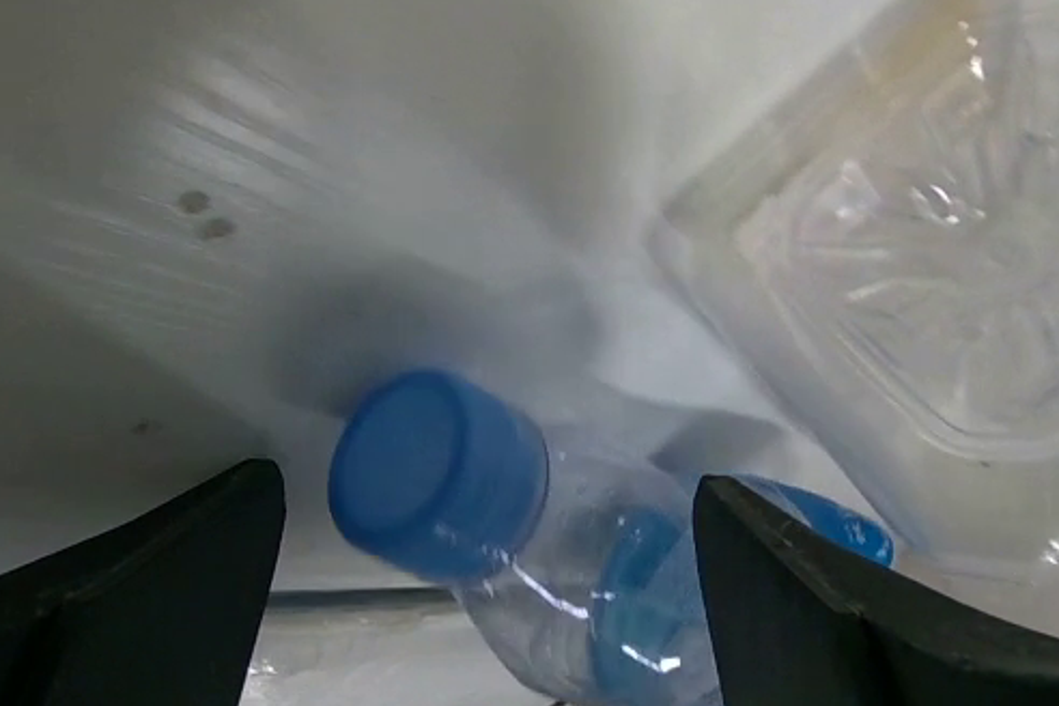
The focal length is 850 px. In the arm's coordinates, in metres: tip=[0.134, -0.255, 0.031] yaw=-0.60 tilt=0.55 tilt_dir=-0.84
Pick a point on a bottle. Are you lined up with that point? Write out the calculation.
Bottle: pixel (547, 571)
Going straight down, the gripper lands at: (482, 485)
Error right in the picture ~ 0.004 m
Error up in the picture ~ -0.012 m
Picture right, in the arm's axes = (cos(yaw), sin(yaw)) = (cos(-0.60), sin(-0.60)) = (0.825, -0.565)
Picture up, in the arm's axes = (-sin(yaw), cos(yaw)) = (0.565, 0.825)
Move = error right * picture right + error up * picture up = 0.004 * (0.825, -0.565) + (-0.012) * (0.565, 0.825) = (-0.003, -0.012) m
Goal = tip + move = (0.134, -0.255) + (-0.003, -0.012) = (0.131, -0.267) m
Distance to move = sqrt((-0.003)**2 + (-0.012)**2) = 0.012 m
Lined up (within 0.02 m)? 0.012 < 0.02, so yes
